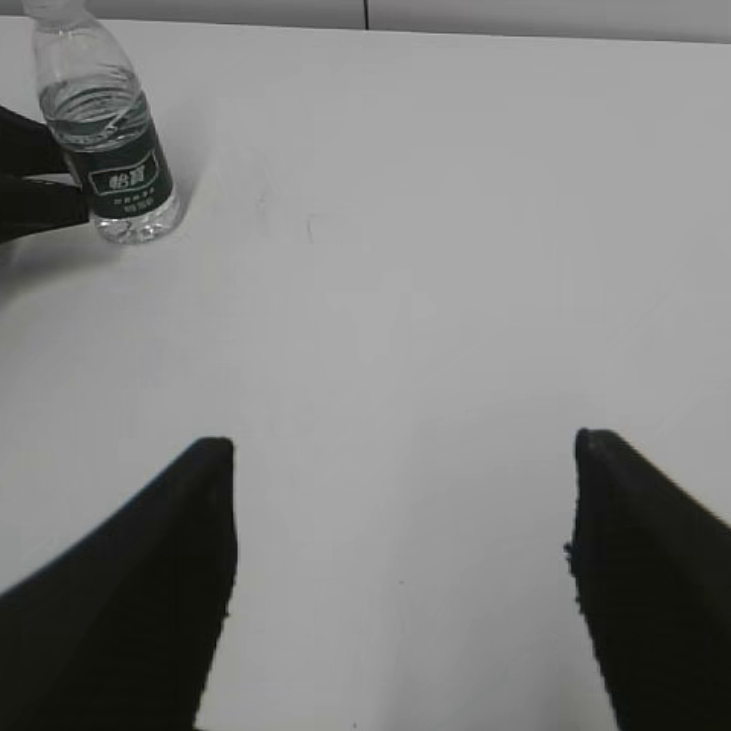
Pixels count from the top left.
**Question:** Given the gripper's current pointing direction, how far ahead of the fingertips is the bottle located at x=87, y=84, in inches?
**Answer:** It's 13.5 inches.

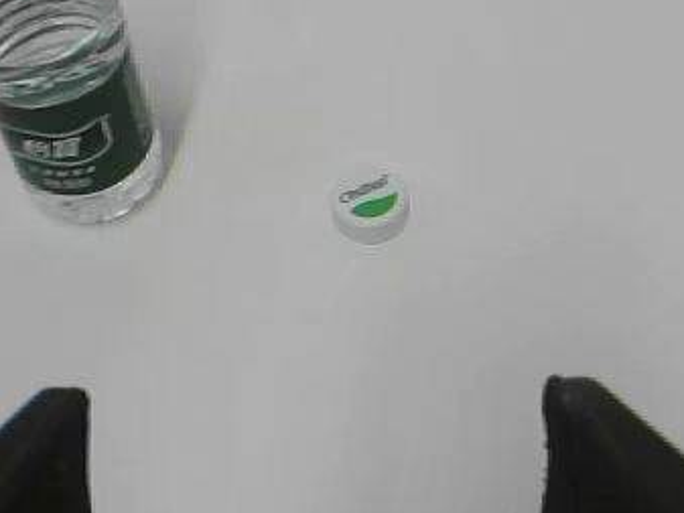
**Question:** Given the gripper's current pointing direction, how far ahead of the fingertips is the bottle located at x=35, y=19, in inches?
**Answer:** It's 9.4 inches.

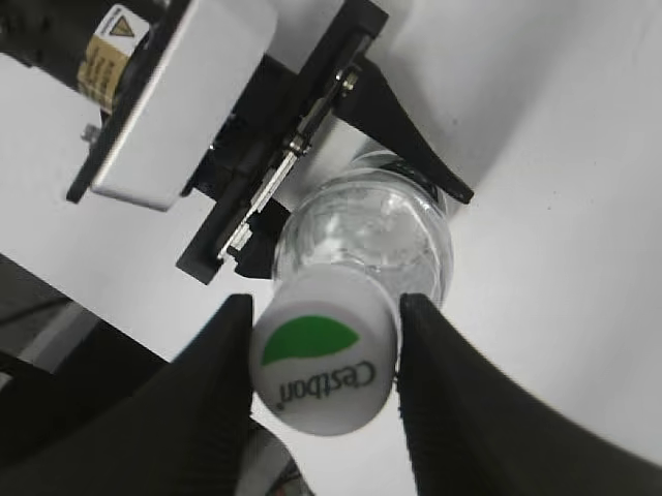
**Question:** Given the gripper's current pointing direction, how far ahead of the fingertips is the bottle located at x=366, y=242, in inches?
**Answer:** It's 1.0 inches.

